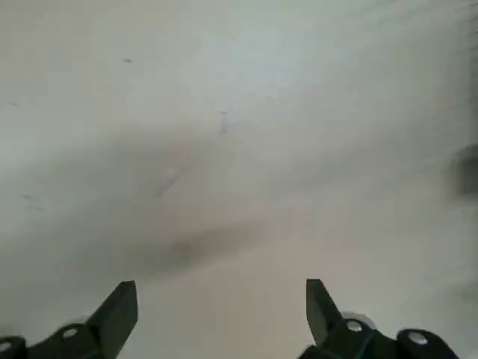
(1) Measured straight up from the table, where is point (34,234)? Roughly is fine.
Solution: 0 cm
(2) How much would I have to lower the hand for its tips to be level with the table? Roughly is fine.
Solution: 13 cm
